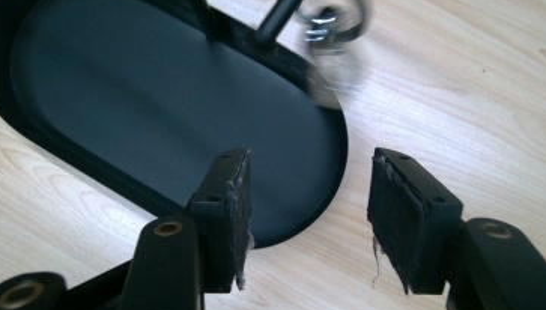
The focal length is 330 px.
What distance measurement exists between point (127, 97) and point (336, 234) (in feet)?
0.67

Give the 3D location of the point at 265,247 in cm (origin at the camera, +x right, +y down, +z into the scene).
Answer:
(-0.6, 7.1, 24.9)

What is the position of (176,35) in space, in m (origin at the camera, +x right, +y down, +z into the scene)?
(-0.080, -0.100, 0.278)

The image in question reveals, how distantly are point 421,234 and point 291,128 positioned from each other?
199 mm

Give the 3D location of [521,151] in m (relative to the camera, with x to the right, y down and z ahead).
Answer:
(0.204, -0.003, 0.260)

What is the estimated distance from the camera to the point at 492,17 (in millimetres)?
273

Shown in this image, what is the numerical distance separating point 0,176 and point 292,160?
239mm

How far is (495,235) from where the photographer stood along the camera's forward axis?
0.07 m

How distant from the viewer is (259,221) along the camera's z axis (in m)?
0.26

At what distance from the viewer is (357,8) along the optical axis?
278mm

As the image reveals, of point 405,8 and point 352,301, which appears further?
point 405,8

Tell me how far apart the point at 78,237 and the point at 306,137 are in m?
0.20

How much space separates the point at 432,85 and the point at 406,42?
0.04m

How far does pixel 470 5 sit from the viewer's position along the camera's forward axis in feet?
0.90

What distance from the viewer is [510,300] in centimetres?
5.0

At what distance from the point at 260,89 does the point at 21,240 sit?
228mm

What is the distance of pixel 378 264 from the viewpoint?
0.25 m

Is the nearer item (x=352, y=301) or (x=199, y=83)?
(x=352, y=301)

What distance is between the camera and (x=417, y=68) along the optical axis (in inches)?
10.64

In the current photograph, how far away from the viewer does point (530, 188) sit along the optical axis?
25.7cm
